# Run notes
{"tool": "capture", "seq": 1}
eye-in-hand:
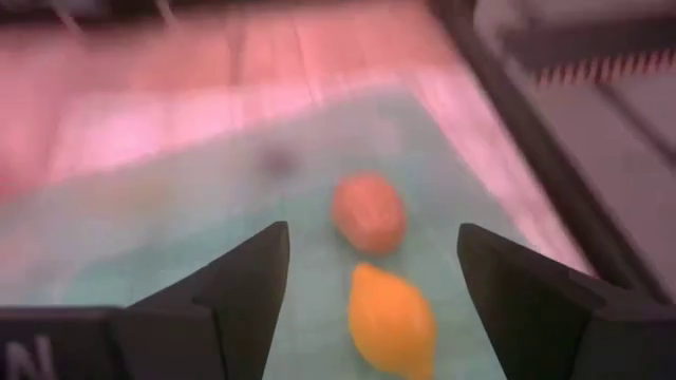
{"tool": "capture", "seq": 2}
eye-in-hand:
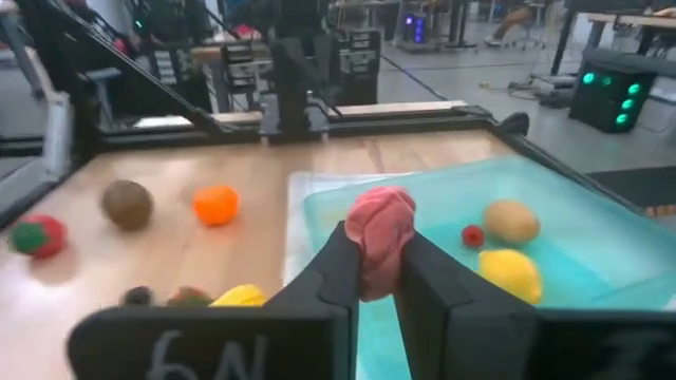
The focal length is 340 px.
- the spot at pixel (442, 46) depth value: 475.7 centimeters
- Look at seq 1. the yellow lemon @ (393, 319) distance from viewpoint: 16.6 centimeters
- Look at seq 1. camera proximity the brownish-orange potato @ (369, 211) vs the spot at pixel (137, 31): the brownish-orange potato @ (369, 211)
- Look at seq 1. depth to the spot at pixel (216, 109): 30.7 centimeters
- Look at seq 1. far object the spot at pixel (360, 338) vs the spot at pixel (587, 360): the spot at pixel (360, 338)
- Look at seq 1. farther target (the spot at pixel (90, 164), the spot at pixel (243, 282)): the spot at pixel (90, 164)
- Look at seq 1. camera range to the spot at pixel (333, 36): 37.3 centimeters
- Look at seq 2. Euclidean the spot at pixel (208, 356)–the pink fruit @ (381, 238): 5.8 centimeters
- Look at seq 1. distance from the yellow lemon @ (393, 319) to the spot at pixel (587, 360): 11.4 centimeters
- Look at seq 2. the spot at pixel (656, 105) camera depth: 261.4 centimeters
